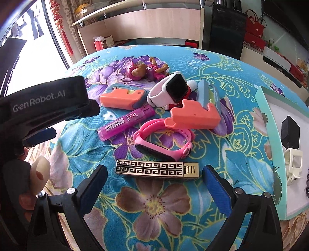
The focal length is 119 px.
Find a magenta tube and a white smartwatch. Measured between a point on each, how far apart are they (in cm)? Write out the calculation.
Magenta tube: pixel (125, 123), depth ≈ 14.7 cm
White smartwatch: pixel (170, 91), depth ≈ 13.9 cm
Difference in the image plane ≈ 6.8 cm
Depth difference = 14.7 - 13.9 = 0.8 cm
Straight-line distance = √(difference in the image plane² + depth difference²) = √(6.8² + 0.8²) = 6.8 cm
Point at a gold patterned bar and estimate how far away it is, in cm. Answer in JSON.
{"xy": [157, 169], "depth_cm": 10.5}
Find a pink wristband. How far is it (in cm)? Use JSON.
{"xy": [164, 142], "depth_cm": 14.0}
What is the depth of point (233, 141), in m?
0.13
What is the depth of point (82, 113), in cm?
9.6
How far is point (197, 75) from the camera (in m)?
0.20
